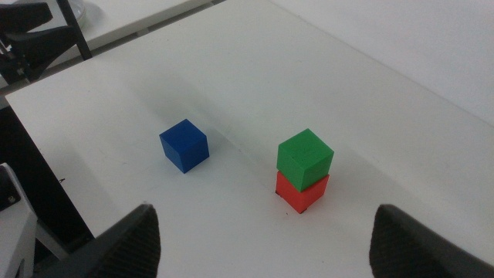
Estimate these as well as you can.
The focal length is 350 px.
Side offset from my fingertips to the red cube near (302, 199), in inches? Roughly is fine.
Right by 3 in.
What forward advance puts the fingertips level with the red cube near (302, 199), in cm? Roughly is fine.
30 cm.
